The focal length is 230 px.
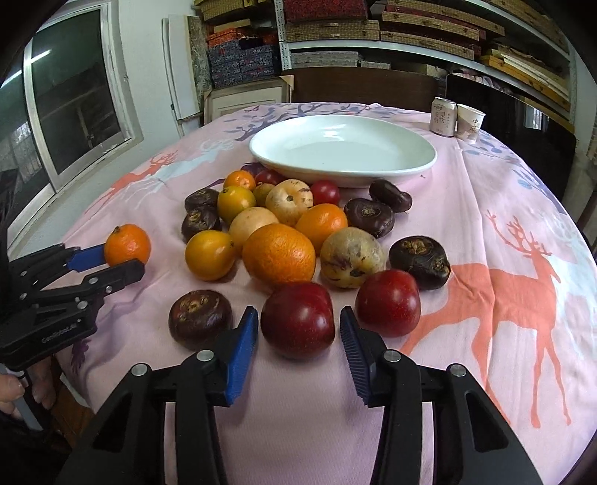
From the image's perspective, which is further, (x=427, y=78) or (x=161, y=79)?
(x=161, y=79)

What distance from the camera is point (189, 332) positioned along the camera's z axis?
112mm

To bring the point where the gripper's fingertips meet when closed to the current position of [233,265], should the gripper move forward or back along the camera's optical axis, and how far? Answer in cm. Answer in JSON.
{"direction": "forward", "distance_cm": 4.4}

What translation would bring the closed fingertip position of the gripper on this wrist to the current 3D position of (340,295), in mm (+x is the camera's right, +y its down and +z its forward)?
(25, -10, 15)

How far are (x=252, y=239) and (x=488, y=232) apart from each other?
224 mm

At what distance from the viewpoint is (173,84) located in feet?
3.31

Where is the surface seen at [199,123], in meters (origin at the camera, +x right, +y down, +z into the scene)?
(-0.732, -0.950, 1.359)

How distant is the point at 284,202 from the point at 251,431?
16.5 centimetres

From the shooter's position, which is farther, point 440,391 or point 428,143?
point 428,143

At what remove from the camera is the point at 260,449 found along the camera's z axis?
7.6cm

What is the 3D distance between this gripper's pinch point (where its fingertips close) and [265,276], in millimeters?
32

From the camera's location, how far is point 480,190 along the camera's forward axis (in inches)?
9.00

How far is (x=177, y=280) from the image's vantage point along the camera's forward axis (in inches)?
6.48

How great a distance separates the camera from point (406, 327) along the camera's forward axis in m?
0.11

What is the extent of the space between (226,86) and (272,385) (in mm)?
1685

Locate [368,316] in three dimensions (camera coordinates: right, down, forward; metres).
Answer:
(0.035, 0.032, 0.112)

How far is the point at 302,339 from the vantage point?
3.91 inches

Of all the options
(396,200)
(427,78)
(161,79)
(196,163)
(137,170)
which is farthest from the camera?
(161,79)

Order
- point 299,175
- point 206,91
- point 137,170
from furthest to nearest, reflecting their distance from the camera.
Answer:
point 206,91 > point 137,170 > point 299,175

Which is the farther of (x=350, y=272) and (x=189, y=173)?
(x=189, y=173)

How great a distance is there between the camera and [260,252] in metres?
0.13

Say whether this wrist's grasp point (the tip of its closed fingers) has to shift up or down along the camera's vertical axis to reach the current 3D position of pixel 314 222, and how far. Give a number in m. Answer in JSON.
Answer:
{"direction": "up", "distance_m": 0.059}

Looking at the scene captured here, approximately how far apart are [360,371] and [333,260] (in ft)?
0.24

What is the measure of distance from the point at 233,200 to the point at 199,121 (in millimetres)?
1624

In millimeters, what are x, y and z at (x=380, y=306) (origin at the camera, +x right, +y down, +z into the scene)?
(40, 26, 109)

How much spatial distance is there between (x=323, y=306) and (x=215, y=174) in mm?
280

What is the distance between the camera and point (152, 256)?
7.41 inches
